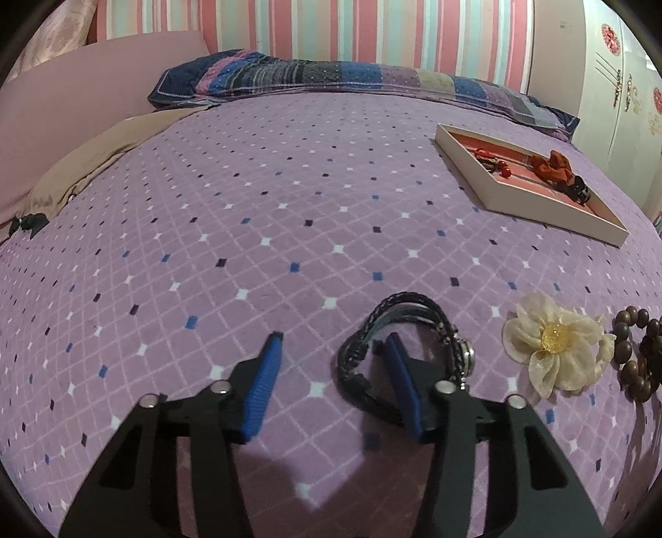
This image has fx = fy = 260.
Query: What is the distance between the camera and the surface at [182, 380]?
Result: 0.109 m
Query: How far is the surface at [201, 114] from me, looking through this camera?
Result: 0.646 m
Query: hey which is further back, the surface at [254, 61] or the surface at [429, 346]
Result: The surface at [254, 61]
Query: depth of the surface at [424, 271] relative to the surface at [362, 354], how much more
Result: 0.050 m
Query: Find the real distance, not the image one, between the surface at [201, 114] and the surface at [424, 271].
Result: 0.862 m
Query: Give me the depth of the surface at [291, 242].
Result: 0.186 m
